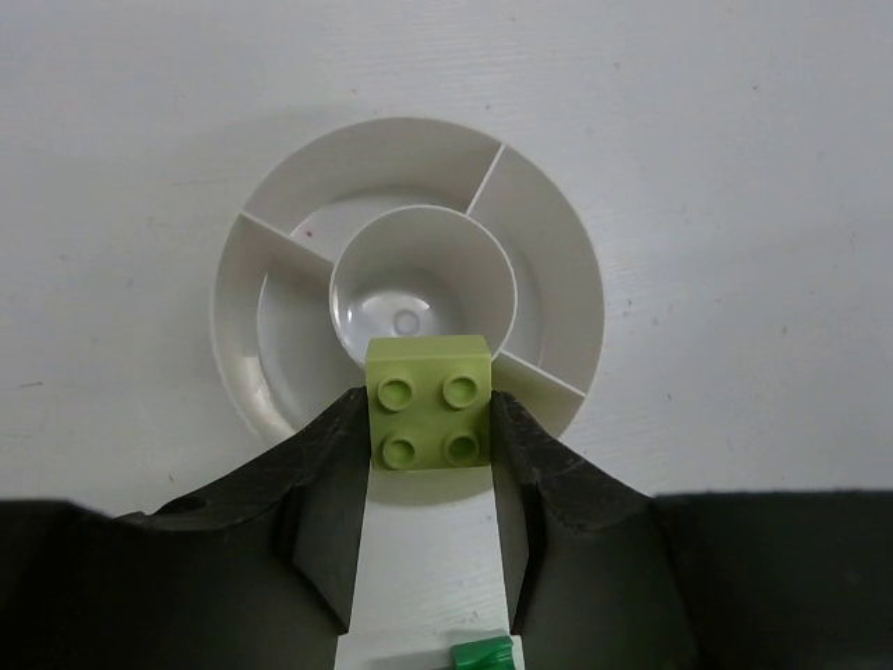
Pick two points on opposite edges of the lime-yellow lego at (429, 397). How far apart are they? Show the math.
Physical size: about 3.6 cm
Edges: (427, 337), (433, 468)
Size in pixels = sqrt((433 - 427)^2 + (468 - 337)^2) = 131 px
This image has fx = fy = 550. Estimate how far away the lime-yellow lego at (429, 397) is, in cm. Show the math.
Distance = focal length * physical size / size in pixels = 550 * 3.6 / 131 = 15.1 cm
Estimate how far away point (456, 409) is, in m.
0.144
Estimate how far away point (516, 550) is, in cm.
8.8
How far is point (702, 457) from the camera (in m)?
0.321
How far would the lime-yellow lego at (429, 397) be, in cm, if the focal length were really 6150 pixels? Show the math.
Distance = focal length * physical size / size in pixels = 6150 * 3.6 / 131 = 169.0 cm
